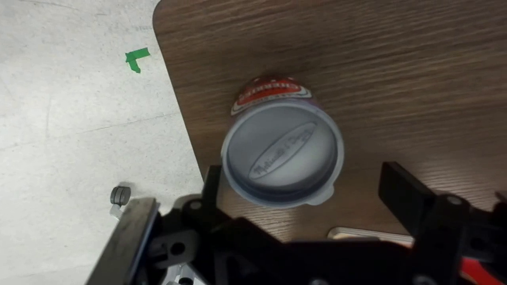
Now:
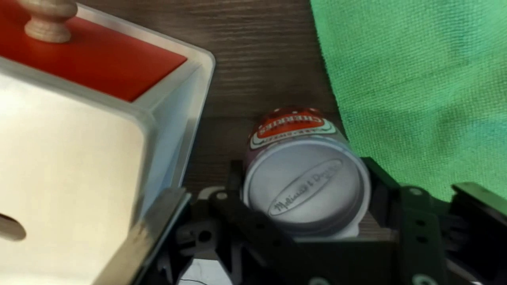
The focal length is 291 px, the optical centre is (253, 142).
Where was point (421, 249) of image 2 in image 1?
on the gripper
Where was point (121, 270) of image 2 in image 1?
on the gripper
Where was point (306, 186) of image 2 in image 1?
moved
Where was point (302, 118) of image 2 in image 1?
moved
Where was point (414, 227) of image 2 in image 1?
on the gripper
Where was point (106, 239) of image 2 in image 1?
out of view
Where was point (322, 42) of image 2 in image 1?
out of view
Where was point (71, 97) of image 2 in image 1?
out of view
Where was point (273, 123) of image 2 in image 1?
moved
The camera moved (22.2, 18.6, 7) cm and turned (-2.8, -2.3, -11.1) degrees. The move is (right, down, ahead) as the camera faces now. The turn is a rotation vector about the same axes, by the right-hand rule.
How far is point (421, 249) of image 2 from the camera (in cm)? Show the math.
Same point in image 1: it moves with the camera, so can't triangulate
Estimated depth ≈ 8.1 cm
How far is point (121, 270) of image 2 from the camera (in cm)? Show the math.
Same point in image 1: it moves with the camera, so can't triangulate
Estimated depth ≈ 8.1 cm
